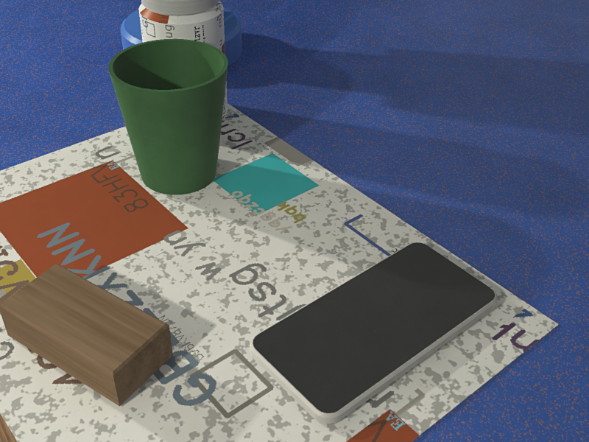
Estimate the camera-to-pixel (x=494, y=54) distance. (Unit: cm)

76.5cm.

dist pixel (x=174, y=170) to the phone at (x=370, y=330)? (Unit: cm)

19.9cm.

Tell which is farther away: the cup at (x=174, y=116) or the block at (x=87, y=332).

The cup.

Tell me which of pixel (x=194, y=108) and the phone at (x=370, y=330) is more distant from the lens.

Pixel (x=194, y=108).

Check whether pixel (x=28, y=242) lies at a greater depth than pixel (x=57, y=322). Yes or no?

Yes.

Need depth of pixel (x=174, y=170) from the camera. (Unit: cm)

53.3cm.

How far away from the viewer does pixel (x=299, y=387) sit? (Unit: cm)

39.8cm.

